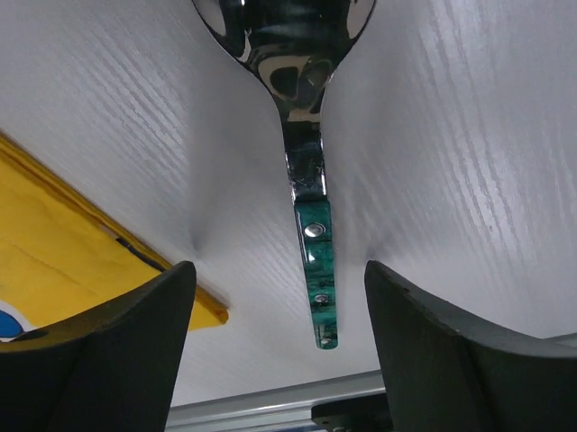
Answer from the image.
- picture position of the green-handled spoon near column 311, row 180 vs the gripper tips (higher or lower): Higher
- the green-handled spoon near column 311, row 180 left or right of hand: Right
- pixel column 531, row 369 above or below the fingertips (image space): Below
